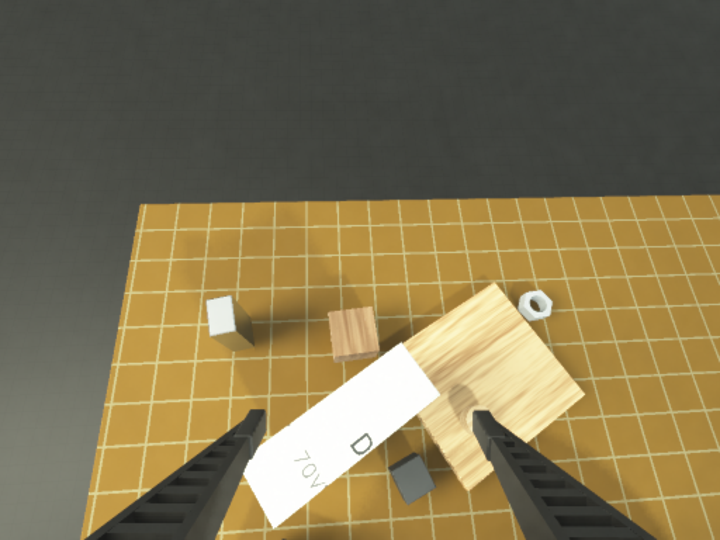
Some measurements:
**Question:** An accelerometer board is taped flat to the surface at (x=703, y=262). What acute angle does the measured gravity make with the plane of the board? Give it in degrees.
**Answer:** 90

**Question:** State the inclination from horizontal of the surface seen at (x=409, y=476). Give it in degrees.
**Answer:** 0

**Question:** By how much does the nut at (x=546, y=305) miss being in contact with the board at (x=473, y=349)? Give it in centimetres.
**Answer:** 0.6

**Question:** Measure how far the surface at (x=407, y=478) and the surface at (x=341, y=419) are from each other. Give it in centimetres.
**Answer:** 13.3

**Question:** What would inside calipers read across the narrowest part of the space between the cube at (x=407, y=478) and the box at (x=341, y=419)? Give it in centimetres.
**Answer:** 3.4

